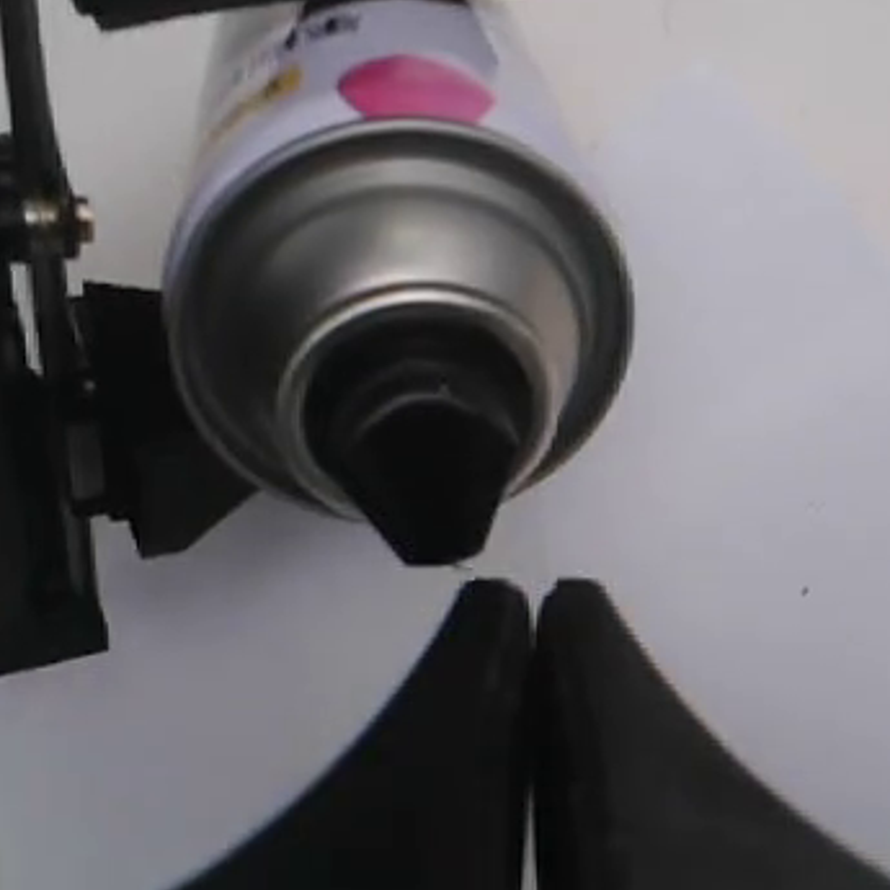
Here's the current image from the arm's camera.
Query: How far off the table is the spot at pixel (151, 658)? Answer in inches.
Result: 0.0 inches
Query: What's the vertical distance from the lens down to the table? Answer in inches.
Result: 8.9 inches
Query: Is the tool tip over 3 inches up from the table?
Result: yes
